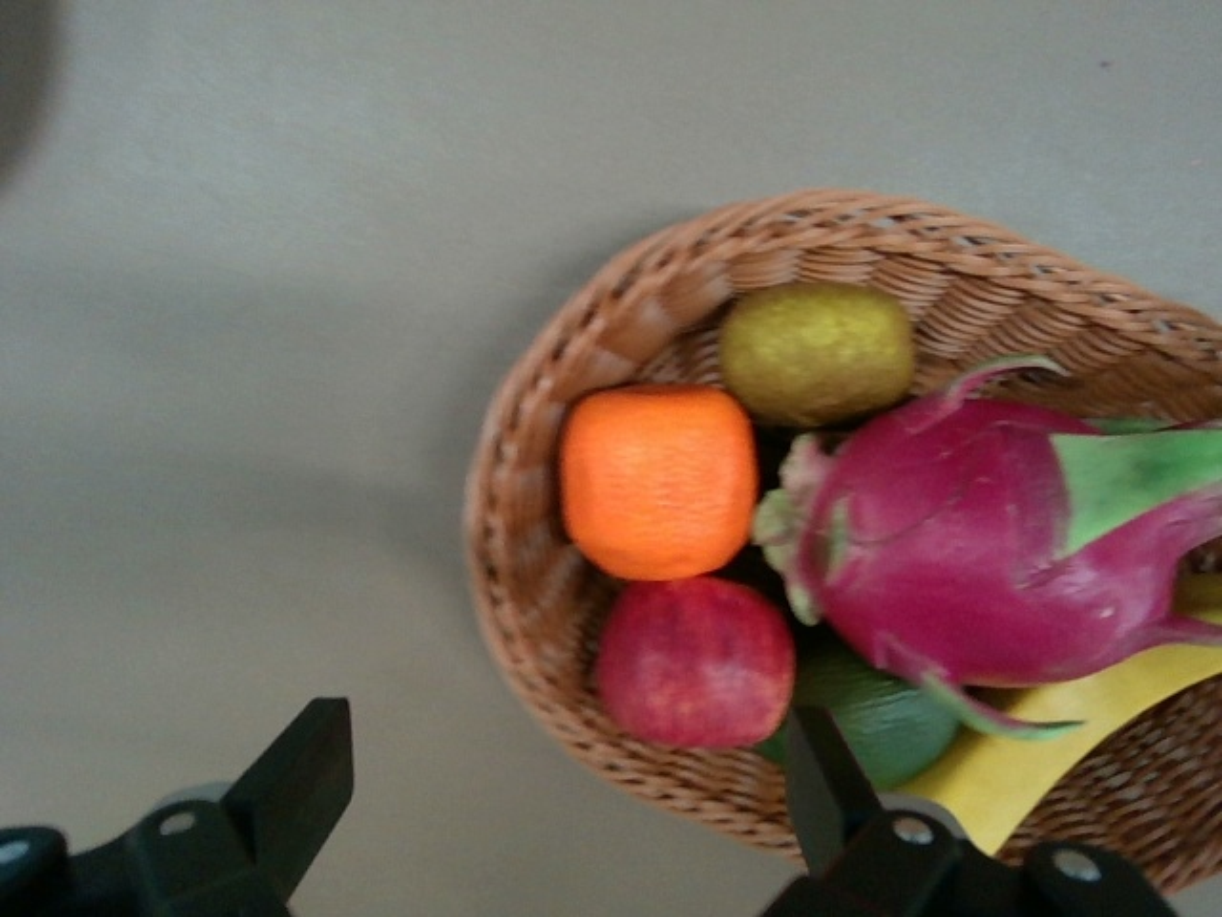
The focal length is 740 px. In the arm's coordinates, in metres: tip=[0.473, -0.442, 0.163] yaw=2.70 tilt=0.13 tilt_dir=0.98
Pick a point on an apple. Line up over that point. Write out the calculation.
Apple: at (695, 661)
Where the gripper would land: (601, 524)
Error right in the picture ≈ 0.035 m
Error up in the picture ≈ -0.023 m
Picture right, in the arm's axes = (cos(yaw), sin(yaw)) = (cos(2.70), sin(2.70)) = (-0.904, 0.427)
Picture up, in the arm's axes = (-sin(yaw), cos(yaw)) = (-0.427, -0.904)
Move = error right × picture right + error up × picture up = 0.035 × (-0.904, 0.427) + (-0.023) × (-0.427, -0.904) = (-0.022, 0.036) m
Target = tip + move = (0.473, -0.442) + (-0.022, 0.036) = (0.451, -0.406) m
Distance to move = √((-0.022)² + 0.036²) = 0.042 m
Lined up before moving (within 0.02 m)? 0.042 ≥ 0.02, so no
